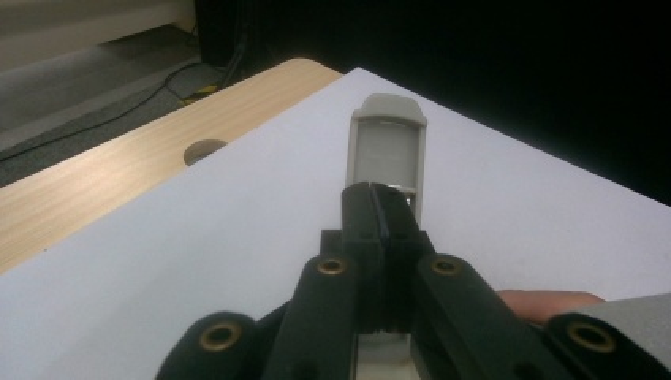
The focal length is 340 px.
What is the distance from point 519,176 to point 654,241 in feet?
0.428

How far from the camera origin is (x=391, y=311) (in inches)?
3.27

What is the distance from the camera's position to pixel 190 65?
166.3 centimetres

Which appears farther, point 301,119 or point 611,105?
point 611,105

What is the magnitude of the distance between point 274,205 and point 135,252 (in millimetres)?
108

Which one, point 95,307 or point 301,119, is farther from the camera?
point 301,119

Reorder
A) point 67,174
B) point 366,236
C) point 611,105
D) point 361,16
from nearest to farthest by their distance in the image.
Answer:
point 366,236, point 67,174, point 611,105, point 361,16

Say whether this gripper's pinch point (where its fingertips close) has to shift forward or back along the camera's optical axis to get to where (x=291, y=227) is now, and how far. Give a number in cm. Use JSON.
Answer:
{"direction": "forward", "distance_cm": 16.4}

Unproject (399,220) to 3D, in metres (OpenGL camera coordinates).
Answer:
(0.018, -0.009, -0.094)

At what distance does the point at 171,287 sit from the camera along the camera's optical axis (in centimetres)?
22.8

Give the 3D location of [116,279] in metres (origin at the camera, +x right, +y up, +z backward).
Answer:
(-0.144, -0.060, -0.225)

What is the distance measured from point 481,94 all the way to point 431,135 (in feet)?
0.765

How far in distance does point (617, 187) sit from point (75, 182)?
0.551 meters

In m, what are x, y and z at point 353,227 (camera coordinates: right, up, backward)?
(0.005, -0.010, -0.092)

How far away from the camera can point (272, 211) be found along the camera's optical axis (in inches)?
11.22

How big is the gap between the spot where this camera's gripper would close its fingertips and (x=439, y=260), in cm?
4.0

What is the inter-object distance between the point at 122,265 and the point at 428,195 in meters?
0.256

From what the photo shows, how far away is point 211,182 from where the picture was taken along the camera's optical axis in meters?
0.297

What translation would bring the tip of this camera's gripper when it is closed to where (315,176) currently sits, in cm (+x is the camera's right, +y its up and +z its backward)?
(-2.8, 1.9, -20.9)

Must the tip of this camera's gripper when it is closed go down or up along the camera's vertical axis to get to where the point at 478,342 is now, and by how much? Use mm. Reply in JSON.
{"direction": "down", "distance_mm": 17}

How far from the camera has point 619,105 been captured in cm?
47.7

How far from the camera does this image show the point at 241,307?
0.739 feet

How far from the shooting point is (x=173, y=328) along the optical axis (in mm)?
210

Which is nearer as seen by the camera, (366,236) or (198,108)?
(366,236)

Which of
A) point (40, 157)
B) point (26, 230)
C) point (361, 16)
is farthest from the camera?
point (40, 157)

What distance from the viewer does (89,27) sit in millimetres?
1221

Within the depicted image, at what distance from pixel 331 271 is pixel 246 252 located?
0.195 metres
